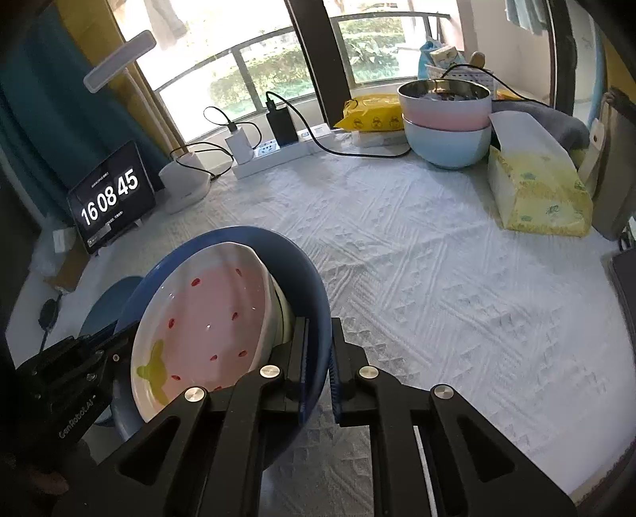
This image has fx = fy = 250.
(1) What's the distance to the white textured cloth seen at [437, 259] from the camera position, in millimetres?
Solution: roughly 198 mm
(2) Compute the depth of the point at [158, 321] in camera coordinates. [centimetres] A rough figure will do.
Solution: roughly 15 cm
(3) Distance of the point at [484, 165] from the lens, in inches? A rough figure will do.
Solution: roughly 10 in
